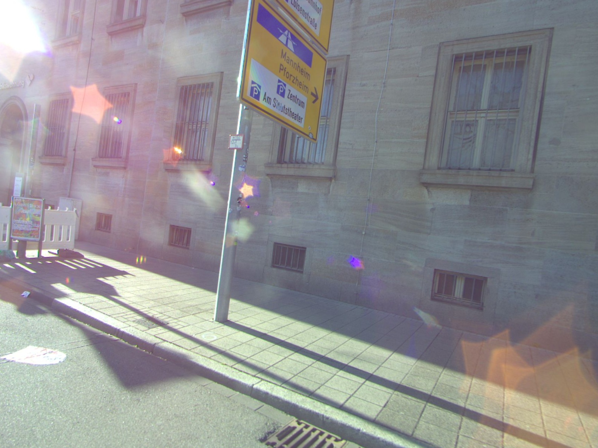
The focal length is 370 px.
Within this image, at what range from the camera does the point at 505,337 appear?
5.88m

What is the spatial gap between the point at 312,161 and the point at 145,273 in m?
4.27

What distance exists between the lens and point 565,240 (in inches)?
222

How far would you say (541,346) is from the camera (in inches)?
222

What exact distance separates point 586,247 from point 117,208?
36.0ft

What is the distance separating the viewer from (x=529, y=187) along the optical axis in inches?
229

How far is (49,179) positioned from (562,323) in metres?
15.0

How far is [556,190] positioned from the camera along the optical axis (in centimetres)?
574

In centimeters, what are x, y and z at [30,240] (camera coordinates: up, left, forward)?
(-33, 572, 762)

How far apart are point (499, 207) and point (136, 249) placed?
8943 mm

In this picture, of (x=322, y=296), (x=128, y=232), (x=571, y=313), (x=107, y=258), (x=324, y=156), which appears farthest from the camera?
(x=128, y=232)

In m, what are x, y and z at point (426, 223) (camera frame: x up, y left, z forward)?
(0.00, -2.23, 6.59)

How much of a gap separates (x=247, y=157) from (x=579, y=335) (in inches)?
211

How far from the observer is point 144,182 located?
10.4 m

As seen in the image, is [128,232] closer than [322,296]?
No

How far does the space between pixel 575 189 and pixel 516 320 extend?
2059 mm

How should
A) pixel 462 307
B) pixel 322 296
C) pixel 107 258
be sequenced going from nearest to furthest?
pixel 462 307, pixel 322 296, pixel 107 258

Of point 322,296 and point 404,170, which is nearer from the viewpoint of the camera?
point 404,170

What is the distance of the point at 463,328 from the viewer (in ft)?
20.3

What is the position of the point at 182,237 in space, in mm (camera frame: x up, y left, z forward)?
(-350, 3165, 9870)

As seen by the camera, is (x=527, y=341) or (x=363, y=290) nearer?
(x=527, y=341)

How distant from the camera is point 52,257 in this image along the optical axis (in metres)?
8.25

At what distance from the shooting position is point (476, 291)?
631 cm
